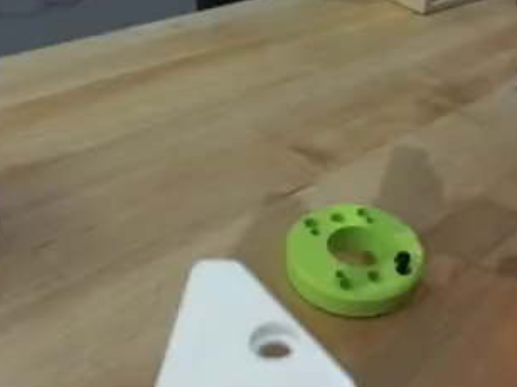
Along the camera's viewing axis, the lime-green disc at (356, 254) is 409 millimeters out.
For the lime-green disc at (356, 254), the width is 86 millimeters.
